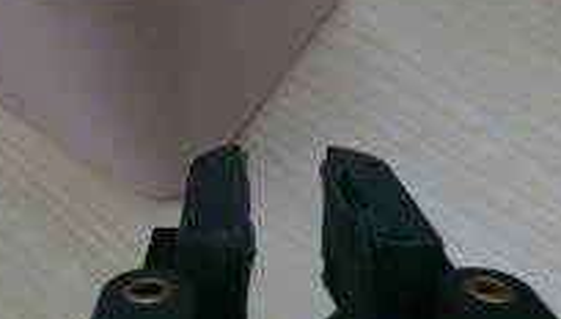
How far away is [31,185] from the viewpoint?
237mm

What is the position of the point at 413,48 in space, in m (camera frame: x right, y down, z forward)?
(0.060, -0.050, 0.276)

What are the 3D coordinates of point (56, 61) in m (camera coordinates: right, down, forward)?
(-0.062, -0.027, 0.161)

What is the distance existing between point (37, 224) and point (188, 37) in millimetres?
115

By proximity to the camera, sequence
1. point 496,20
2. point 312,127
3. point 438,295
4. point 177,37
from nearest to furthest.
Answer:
point 438,295 → point 177,37 → point 312,127 → point 496,20

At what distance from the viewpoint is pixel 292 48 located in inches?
9.95

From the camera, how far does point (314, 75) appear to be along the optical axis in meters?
0.267

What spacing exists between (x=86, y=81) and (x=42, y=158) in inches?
3.75

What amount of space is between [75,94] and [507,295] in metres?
0.140

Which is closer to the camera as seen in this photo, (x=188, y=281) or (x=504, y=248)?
(x=188, y=281)

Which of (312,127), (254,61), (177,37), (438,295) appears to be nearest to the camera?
(438,295)

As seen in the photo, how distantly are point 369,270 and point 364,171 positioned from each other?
0.021 metres

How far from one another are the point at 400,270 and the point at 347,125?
18.3 cm

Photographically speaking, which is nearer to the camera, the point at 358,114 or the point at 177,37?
the point at 177,37

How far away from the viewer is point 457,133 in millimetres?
257

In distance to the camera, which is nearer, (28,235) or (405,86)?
(28,235)

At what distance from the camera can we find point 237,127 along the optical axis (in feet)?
0.794

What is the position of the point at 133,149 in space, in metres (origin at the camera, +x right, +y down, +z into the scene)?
(-0.049, -0.003, 0.197)

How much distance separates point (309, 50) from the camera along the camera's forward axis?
10.76 inches

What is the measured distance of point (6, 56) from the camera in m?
0.183

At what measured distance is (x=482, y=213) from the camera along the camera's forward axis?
24.0 centimetres

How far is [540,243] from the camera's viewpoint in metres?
0.236
